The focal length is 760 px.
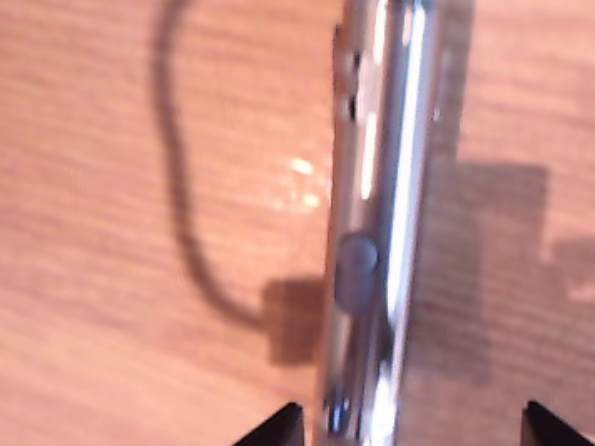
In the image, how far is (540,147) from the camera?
0.419 ft

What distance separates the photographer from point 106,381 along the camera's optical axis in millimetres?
166

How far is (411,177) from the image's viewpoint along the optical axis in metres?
0.126

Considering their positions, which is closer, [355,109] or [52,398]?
[355,109]

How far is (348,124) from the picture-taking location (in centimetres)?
12.6

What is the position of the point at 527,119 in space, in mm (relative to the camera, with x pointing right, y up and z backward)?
(39, 18, -127)

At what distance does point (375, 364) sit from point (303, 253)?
0.027m

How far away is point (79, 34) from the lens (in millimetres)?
149

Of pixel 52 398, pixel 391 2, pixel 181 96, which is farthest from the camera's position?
pixel 52 398

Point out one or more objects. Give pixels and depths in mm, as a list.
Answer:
- silver pointer (381, 197): 125 mm

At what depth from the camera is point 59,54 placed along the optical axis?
15.1 cm

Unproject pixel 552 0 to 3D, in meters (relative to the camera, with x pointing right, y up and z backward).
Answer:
(0.041, 0.036, -0.122)

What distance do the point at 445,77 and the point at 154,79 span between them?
0.054 m

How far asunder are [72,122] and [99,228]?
21mm

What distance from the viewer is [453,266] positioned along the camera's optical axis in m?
0.137

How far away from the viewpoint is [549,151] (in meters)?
0.127

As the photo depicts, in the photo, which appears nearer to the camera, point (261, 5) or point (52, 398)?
point (261, 5)
